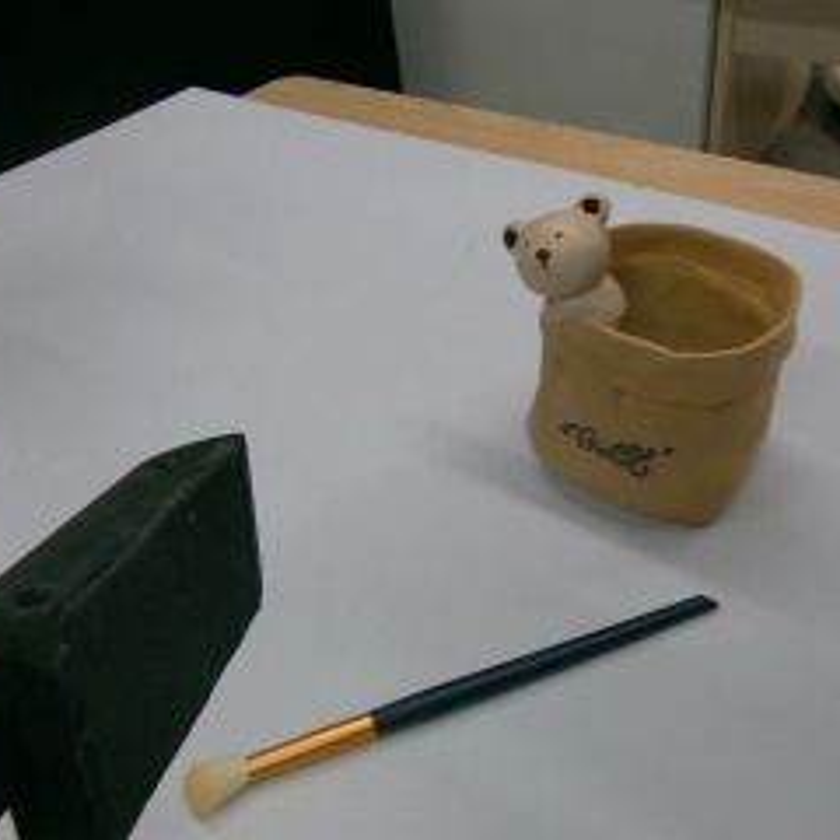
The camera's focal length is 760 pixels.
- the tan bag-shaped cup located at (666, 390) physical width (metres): 0.07
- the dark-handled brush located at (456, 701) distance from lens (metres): 0.22
